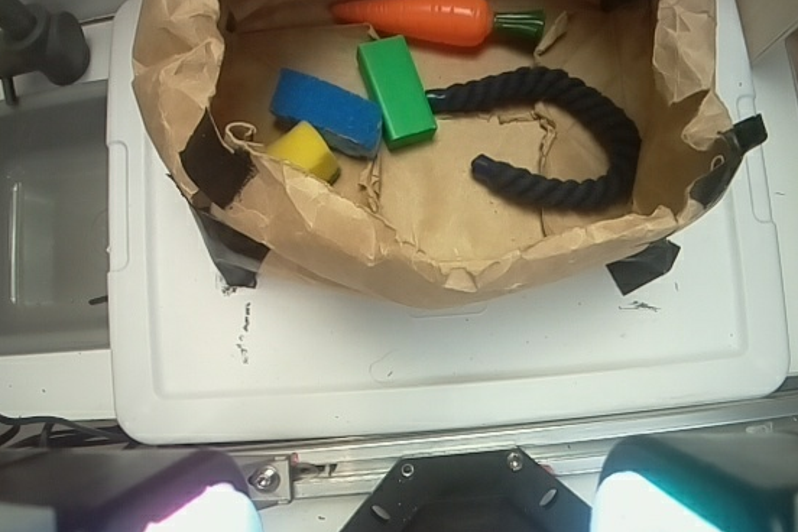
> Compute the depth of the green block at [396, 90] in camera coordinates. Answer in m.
Maybe 0.280 m.
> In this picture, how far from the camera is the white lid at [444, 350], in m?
Around 0.286 m.
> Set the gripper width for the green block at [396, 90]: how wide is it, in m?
Best guess: 0.030 m.
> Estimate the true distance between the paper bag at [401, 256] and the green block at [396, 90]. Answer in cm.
Approximately 15.0 cm.
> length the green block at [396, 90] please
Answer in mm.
I'd guess 67 mm.
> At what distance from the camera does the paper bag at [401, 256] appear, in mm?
178 mm or so.
